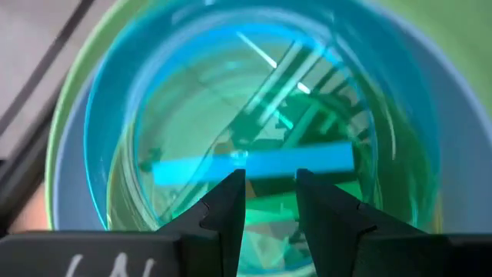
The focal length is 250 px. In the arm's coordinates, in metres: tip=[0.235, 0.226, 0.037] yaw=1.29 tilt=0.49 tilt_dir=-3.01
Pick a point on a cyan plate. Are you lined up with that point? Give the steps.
Cyan plate: pixel (261, 138)
Spot straight below the gripper: (273, 183)
Error right in the picture: about -0.005 m
Error up in the picture: about 0.021 m
Picture right, in the arm's axes = (cos(yaw), sin(yaw)) = (cos(1.29), sin(1.29)) = (0.277, 0.961)
Picture up, in the arm's axes = (-sin(yaw), cos(yaw)) = (-0.961, 0.277)
Move = error right * picture right + error up * picture up = -0.005 * (0.277, 0.961) + 0.021 * (-0.961, 0.277) = (-0.022, 0.001) m
New position = tip + move = (0.235, 0.226) + (-0.022, 0.001) = (0.213, 0.227) m
Distance to move = sqrt((-0.022)^2 + 0.001^2) = 0.022 m
Lined up (within 0.02 m)? 0.022 >= 0.02, so no
